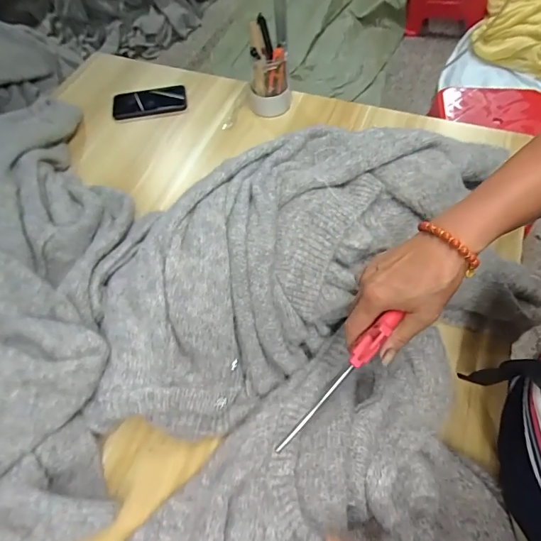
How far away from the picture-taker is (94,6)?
2.12 meters

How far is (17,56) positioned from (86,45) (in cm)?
102.4

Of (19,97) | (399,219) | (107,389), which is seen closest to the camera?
(107,389)

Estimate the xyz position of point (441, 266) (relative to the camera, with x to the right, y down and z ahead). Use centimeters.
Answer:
(14.4, -0.3, 33.7)

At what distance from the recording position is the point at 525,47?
180.2cm

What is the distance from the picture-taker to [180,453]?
0.50 m

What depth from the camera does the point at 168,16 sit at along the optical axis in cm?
215.9

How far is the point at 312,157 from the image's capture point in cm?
56.6

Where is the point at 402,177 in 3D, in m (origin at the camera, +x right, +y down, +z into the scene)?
(0.172, -0.121, 0.519)

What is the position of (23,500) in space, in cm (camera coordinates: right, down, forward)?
(-25.7, 23.8, 41.3)

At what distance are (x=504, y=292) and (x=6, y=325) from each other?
2.101ft

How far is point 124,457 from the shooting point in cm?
50.7

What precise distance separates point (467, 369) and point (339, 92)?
170.5cm

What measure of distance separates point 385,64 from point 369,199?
175.6 centimetres

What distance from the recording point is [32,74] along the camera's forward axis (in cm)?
126.9

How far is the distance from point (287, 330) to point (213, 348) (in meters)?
0.09

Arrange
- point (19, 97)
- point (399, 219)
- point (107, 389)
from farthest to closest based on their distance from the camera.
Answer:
1. point (19, 97)
2. point (399, 219)
3. point (107, 389)

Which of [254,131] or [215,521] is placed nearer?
[215,521]

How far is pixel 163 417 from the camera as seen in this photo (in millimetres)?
471

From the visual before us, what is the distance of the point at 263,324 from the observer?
45.6 cm

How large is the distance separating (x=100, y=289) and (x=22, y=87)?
109.6 centimetres

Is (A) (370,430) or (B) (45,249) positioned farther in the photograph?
(B) (45,249)
